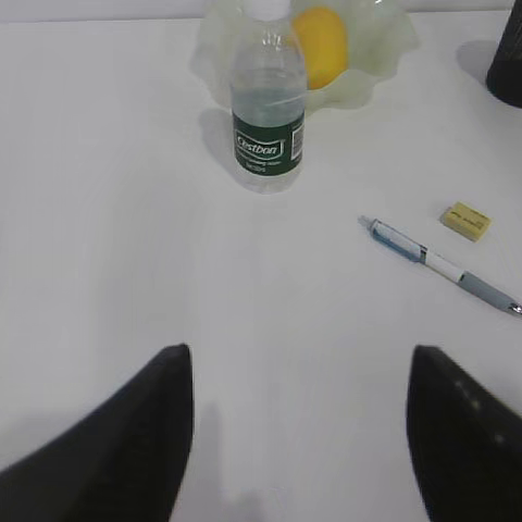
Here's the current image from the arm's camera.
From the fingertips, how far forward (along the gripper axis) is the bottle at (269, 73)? 0.30 m
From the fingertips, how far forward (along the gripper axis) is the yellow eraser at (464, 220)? 0.32 m
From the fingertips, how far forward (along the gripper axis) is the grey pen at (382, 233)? 0.31 m
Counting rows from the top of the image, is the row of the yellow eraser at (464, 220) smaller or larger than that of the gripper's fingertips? smaller
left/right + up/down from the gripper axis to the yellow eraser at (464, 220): right by 0.14 m and down by 0.07 m
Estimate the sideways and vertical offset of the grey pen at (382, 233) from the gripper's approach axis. right by 0.07 m and down by 0.08 m
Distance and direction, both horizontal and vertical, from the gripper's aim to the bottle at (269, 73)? left by 0.02 m and up by 0.05 m
